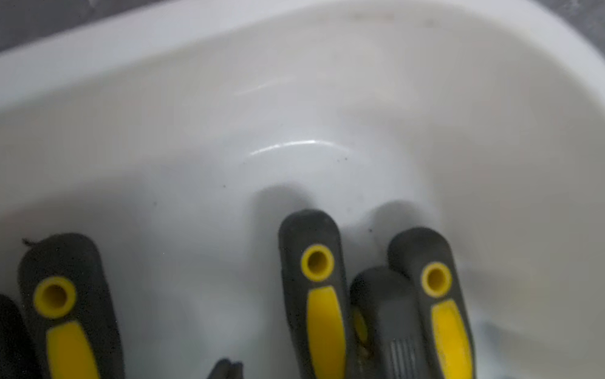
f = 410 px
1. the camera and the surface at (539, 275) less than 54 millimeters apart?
No
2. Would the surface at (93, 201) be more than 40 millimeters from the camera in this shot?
Yes
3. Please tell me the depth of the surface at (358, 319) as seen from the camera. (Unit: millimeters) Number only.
108
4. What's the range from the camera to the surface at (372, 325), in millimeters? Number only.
104
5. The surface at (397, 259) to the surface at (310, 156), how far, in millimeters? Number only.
35
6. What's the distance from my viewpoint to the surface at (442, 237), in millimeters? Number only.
111
